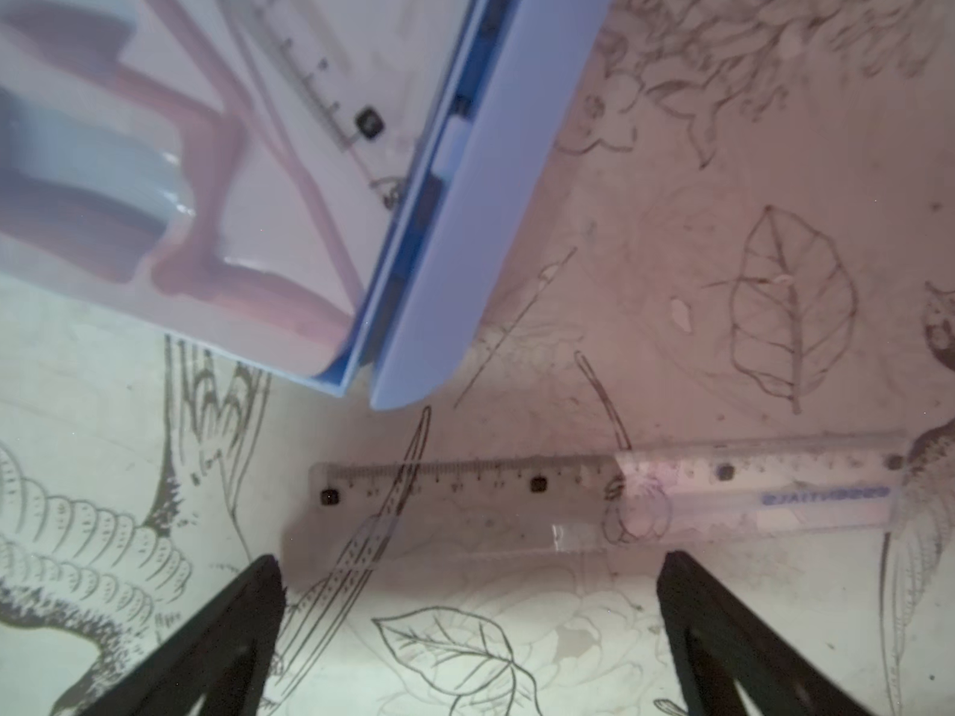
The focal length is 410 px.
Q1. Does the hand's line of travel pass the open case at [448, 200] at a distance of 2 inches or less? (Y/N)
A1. N

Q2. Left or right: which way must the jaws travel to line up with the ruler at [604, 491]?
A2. right

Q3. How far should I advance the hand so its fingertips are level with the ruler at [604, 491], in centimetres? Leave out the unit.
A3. 1.7

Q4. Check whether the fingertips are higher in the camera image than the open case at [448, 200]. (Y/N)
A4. N

